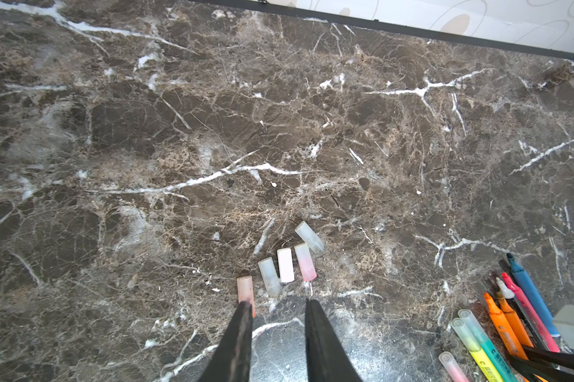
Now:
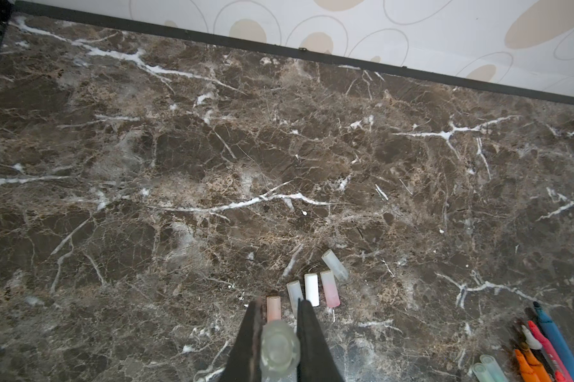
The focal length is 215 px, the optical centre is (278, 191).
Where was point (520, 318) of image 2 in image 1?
[495, 271]
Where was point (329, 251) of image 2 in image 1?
[303, 223]
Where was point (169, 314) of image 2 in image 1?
[125, 309]
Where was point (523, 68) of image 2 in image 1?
[497, 17]
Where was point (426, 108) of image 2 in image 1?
[400, 64]
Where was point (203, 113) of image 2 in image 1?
[146, 77]
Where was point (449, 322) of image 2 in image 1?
[428, 282]
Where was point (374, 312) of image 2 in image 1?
[353, 281]
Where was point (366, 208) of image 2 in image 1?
[340, 174]
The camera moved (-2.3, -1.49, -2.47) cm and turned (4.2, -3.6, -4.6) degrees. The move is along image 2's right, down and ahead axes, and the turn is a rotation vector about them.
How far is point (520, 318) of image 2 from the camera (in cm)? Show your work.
In image 1: (495, 271)
Lens distortion: small, but non-square pixels can throw off triangulation
Depth by eye ≈ 30.5 cm
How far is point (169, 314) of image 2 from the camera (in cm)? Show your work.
In image 1: (125, 309)
Lens distortion: small, but non-square pixels can throw off triangulation
Depth by eye ≈ 22.2 cm
